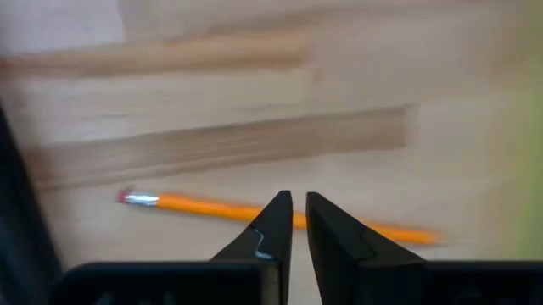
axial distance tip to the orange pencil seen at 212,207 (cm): 3.7
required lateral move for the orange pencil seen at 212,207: left
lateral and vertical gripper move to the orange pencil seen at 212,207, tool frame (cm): 4.4 to the left, 2.4 down
